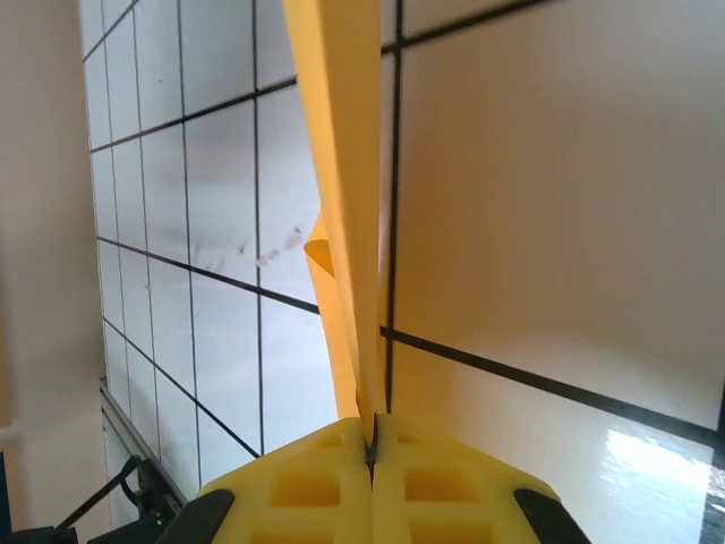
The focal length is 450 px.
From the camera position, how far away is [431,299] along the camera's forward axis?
150 millimetres

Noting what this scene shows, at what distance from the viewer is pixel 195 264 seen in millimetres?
306

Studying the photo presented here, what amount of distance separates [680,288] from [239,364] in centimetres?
22.8

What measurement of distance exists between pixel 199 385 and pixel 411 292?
0.743 feet

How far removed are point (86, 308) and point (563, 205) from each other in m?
0.62

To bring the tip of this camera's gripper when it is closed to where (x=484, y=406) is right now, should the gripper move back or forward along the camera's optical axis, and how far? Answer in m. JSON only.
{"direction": "forward", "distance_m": 0.045}

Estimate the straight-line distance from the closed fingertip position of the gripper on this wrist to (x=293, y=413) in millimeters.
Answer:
142

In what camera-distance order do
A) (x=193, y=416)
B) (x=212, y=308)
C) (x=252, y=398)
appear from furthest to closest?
1. (x=193, y=416)
2. (x=212, y=308)
3. (x=252, y=398)

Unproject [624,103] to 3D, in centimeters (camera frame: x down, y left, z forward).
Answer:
(-3.9, -6.0, 10.1)

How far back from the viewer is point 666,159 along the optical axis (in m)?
0.10

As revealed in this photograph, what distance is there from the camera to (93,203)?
1.816ft

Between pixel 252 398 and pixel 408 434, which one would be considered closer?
pixel 408 434

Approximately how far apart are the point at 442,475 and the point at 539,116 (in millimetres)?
92

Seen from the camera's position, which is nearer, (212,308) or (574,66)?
(574,66)

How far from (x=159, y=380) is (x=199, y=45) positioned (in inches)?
11.08

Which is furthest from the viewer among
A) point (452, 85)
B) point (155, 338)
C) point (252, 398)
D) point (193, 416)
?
point (155, 338)

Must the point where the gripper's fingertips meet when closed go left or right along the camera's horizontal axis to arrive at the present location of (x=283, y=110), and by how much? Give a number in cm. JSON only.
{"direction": "left", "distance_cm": 3.8}

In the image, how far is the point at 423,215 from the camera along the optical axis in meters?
0.15

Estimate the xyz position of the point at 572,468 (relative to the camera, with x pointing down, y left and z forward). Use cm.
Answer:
(5.1, -5.6, 11.8)

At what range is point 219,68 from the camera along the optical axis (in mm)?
251

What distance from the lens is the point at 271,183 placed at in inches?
8.66

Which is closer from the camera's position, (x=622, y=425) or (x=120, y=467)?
(x=622, y=425)

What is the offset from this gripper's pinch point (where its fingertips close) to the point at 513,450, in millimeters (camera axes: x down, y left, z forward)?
(17, -43, 38)

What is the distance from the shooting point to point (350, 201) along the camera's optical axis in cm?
6.3

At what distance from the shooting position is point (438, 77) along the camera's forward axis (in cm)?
13.8

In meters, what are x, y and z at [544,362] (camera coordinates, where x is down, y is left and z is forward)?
(0.023, -0.050, 0.121)

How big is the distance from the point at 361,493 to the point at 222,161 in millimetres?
233
